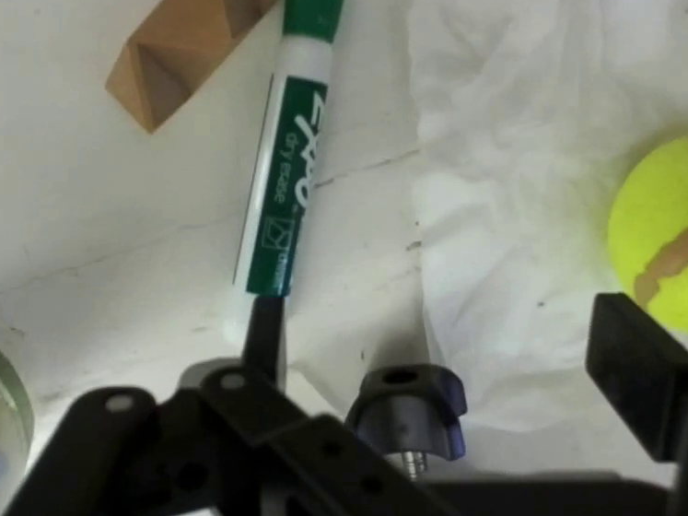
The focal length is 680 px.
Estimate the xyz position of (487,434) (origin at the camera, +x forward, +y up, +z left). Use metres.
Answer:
(0.236, -0.061, -0.049)

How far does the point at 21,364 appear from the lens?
0.205 metres

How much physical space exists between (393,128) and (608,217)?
0.071 meters

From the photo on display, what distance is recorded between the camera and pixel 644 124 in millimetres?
216

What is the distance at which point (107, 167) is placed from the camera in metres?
0.198

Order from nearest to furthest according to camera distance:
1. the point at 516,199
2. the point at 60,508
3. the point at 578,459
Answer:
the point at 60,508 → the point at 516,199 → the point at 578,459

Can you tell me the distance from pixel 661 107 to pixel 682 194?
0.042 m

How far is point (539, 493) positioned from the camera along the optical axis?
0.095 meters

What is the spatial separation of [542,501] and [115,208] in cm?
15.1

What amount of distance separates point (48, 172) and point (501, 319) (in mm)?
149

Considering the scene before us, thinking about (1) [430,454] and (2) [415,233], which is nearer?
(1) [430,454]

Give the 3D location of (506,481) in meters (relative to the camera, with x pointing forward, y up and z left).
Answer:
(0.098, -0.032, -0.023)

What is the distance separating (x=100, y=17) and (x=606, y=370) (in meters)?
0.164

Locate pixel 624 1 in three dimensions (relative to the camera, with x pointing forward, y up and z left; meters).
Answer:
(0.201, 0.076, -0.083)

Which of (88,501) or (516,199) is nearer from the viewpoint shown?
(88,501)

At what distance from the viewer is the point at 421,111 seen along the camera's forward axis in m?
0.208

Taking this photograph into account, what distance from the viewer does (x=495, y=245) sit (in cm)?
21.9

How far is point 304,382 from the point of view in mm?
221

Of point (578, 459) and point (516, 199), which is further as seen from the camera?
point (578, 459)

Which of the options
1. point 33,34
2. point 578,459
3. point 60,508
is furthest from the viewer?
point 578,459

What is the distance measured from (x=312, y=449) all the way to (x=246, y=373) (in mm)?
31

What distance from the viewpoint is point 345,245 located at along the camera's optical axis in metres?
0.215

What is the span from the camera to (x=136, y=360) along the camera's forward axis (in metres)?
0.210
